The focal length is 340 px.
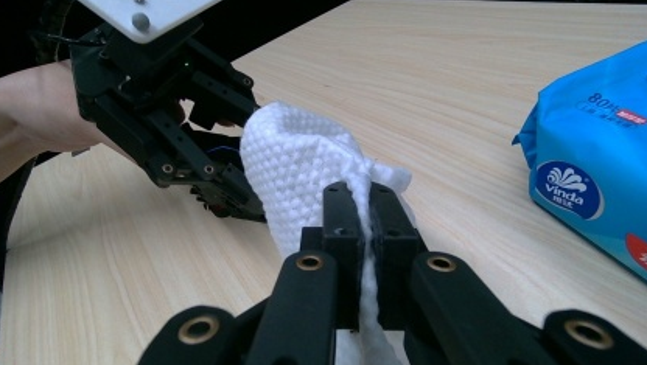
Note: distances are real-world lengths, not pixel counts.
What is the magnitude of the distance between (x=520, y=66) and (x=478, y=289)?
1.051 feet

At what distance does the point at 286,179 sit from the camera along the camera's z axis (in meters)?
0.130

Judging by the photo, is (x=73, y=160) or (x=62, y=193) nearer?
(x=62, y=193)

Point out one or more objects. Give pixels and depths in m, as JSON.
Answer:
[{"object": "blue wipes pack", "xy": [591, 152], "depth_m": 0.149}, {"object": "white dimpled wet wipe", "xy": [308, 174], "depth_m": 0.126}]

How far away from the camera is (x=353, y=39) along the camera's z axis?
0.468 meters

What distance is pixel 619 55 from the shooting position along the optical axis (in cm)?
16.5

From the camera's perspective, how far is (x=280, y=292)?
2.37 inches

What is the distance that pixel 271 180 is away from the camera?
0.134m

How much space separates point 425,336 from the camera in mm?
65

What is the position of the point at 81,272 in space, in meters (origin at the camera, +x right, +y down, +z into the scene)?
(-0.186, 0.069, 0.257)

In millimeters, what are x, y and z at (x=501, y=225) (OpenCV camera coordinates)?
(101, 25, 192)

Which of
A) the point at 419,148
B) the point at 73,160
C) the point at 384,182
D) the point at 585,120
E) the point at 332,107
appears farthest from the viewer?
the point at 73,160

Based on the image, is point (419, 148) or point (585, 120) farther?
point (419, 148)

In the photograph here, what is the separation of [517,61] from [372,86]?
137 millimetres

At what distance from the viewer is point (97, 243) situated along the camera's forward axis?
0.919 ft

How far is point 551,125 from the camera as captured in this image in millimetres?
165

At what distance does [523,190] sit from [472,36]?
249mm

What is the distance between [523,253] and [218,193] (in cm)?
17.8
